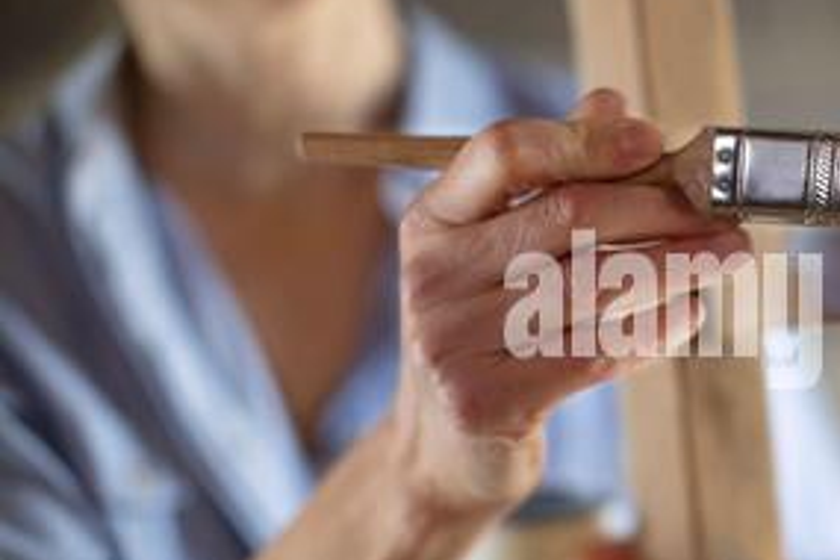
Estimate depth: the paintbrush at pixel 803,181.

0.614 m.

How far away does the wooden brush handle at pixel 452,145 sit from the point where this was shot?

The wooden brush handle at pixel 452,145 sits about 0.651 m away.

How long would a straight line from the spot at 673,287 to the wooden brush handle at pixel 452,145 be?

Approximately 0.077 m.

What's the distance to the spot at 673,287 from the camera position?

Looks like 0.660 m.

How far back from the lens is the spot at 384,546?

Its depth is about 0.758 m.

Estimate the camera's range to the spot at 702,107.

Approximately 0.760 m.

